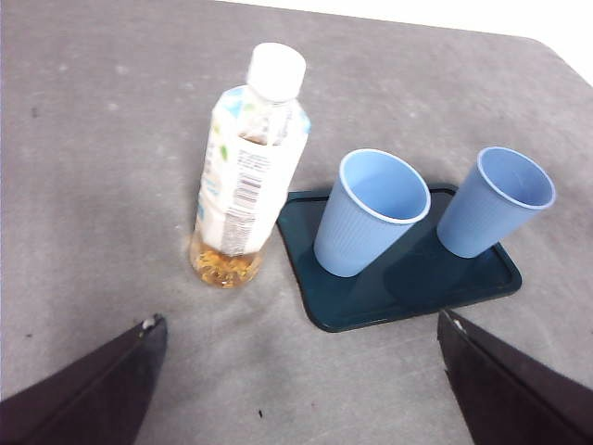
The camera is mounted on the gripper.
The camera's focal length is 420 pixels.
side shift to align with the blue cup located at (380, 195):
Right: 7.3 centimeters.
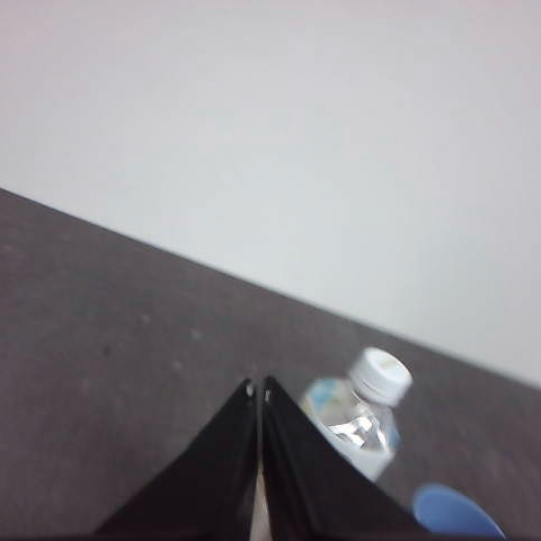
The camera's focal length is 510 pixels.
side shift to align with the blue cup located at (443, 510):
Right: 13.8 centimeters.
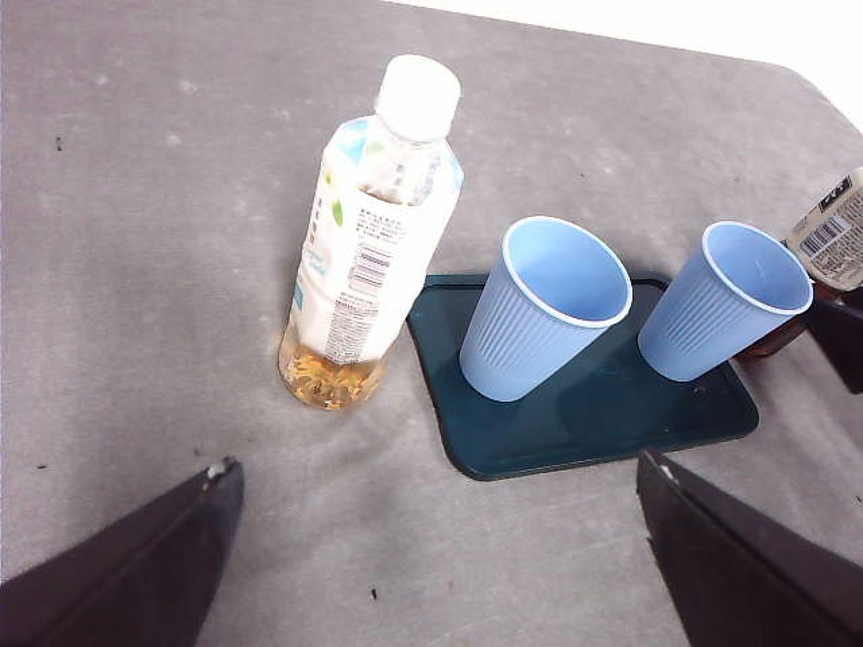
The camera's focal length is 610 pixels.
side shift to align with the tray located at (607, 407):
Right: 11.9 centimeters.
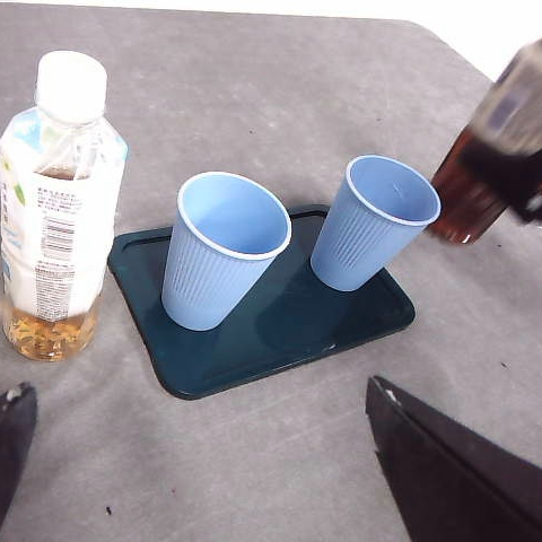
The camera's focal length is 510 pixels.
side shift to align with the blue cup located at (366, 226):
Right: 13.2 centimeters.
